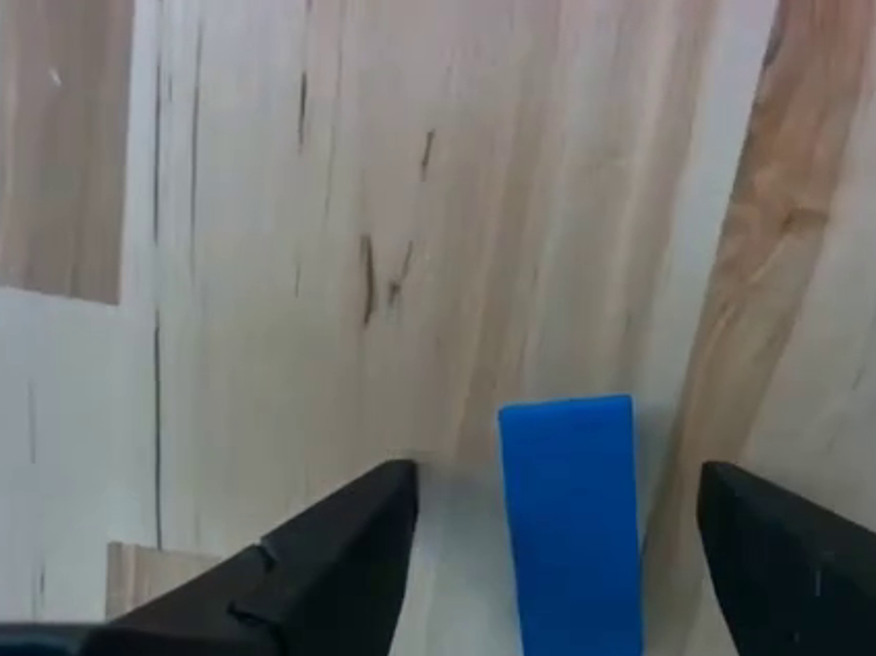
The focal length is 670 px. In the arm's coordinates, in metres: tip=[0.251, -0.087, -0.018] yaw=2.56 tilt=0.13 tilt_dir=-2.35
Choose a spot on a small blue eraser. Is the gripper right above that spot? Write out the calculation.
Small blue eraser: pixel (570, 532)
Spot straight below the gripper: (569, 494)
Gap right in the image ~ 0.001 m
Gap up in the image ~ -0.007 m
Image right, in the arm's axes = (cos(yaw), sin(yaw)) = (cos(2.56), sin(2.56)) = (-0.836, 0.549)
Image up, in the arm's axes = (-sin(yaw), cos(yaw)) = (-0.549, -0.836)
Move = gap right * image right + gap up * image up = 0.001 * (-0.836, 0.549) + (-0.007) * (-0.549, -0.836) = (0.003, 0.006) m
New position = tip + move = (0.251, -0.087) + (0.003, 0.006) = (0.254, -0.081) m
Distance to move = sqrt(0.003**2 + 0.006**2) = 0.007 m
Lined up (within 0.02 m)? 0.007 < 0.02, so yes
